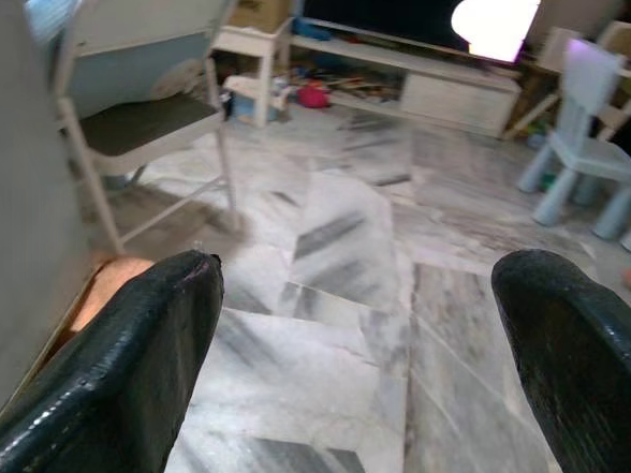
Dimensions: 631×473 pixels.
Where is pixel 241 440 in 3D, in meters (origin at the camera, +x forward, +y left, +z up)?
(0.857, 0.145, -0.401)

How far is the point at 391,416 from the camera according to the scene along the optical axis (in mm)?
943

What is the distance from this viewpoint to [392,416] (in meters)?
0.94

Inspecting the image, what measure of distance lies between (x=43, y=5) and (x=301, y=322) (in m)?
0.82

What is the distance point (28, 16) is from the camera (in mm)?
578

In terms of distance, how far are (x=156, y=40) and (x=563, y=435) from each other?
38.33 inches

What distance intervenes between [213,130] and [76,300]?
0.53 m

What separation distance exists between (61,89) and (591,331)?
2.939 ft

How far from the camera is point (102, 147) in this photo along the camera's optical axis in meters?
0.87

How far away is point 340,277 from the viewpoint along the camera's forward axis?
1266mm

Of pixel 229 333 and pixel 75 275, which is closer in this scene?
pixel 75 275

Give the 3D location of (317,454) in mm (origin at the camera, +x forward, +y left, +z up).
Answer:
(858, -3, -430)

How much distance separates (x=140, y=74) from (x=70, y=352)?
3.291 feet

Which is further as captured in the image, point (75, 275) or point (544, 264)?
point (75, 275)

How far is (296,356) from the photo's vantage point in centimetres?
102.6

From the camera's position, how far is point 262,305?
1132mm

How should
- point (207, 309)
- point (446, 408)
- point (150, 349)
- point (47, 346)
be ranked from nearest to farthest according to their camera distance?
point (150, 349)
point (207, 309)
point (47, 346)
point (446, 408)

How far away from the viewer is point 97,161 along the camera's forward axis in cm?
86.0

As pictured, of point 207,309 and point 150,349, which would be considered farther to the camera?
point 207,309

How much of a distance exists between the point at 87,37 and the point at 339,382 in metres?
0.84

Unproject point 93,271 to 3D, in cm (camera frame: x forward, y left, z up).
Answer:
(85.4, 43.4, -6.9)

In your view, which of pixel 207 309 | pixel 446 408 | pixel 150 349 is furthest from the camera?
pixel 446 408

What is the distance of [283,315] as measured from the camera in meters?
1.12
